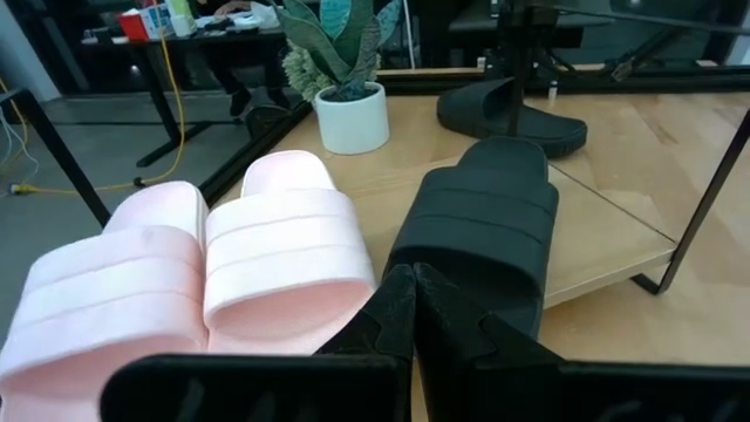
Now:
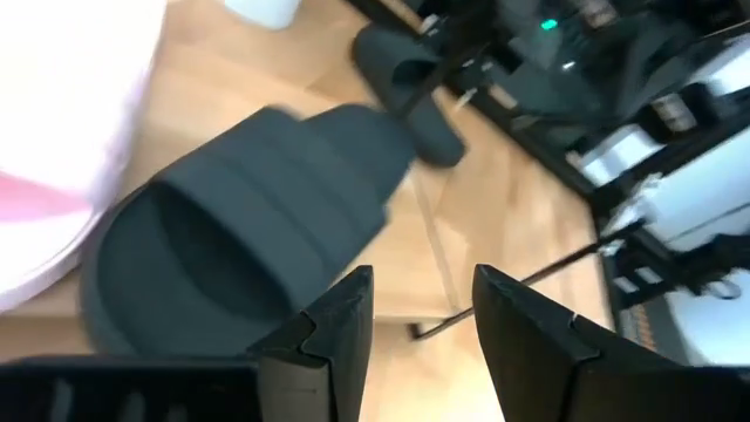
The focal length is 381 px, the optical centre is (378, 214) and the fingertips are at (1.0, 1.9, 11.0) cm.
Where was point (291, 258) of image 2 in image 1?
[508, 246]
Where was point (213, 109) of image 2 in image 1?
[386, 209]
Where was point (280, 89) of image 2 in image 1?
[416, 172]
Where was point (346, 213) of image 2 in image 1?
[527, 202]
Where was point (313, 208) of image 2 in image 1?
[501, 210]
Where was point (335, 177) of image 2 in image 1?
[501, 184]
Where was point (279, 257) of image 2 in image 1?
[501, 249]
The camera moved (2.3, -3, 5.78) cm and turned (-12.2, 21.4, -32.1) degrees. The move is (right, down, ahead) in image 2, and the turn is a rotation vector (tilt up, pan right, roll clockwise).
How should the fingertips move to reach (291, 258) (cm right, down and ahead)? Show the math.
Match in image 1: (508, 246)
Lens distortion: small
Corrected for the turn = (508, 246) rotated by (12.2, -21.4, 32.1) degrees = (354, 191)
Disparity in y = 191 − 258 = -67 px
Pixels from centre = 191 − 214 = -23 px
Depth = (focal length × move down − pixels from centre × move ahead) / disparity = (381 × (-3) − (-23) × 5.78) / (-67) = (-1143 − (-132.94)) / (-67) = -1010.06 / (-67) = 15.1 cm
Right of the camera = (x − centre x) × depth / focal length = (291 − 378) × 15.1 / 381 = -3.4 cm
Down from the camera = (y − centre y) × depth / focal length = (258 − 214) × 15.1 / 381 = 1.7 cm
Offset = (right, down, depth) − fingertips = (-3.4, 1.7, 15.1) − (1.0, 1.9, 11.0) = (-4.4, -0.2, 4.1) cm
If I closed now, would that point be between the fingertips? no
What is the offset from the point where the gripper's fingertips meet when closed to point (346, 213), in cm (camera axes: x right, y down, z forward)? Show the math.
Match in image 1: (527, 202)
Lens distortion: small
Corrected for the turn = (527, 202) rotated by (12.2, -21.4, 32.1) degrees = (391, 165)
Disparity in y = 165 − 213 = -48 px
Pixels from centre = 165 − 214 = -49 px
Depth = (focal length × move down − pixels from centre × move ahead) / disparity = (381 × (-3) − (-49) × 5.78) / (-48) = (-1143 − (-283.22)) / (-48) = -859.78 / (-48) = 17.9 cm
Right of the camera = (x − centre x) × depth / focal length = (346 − 378) × 17.9 / 381 = -1.5 cm
Down from the camera = (y − centre y) × depth / focal length = (213 − 214) × 17.9 / 381 = 0.0 cm
Offset = (right, down, depth) − fingertips = (-1.5, 0.0, 17.9) − (1.0, 1.9, 11.0) = (-2.5, -1.9, 6.9) cm
If I closed now, would that point be between the fingertips? no
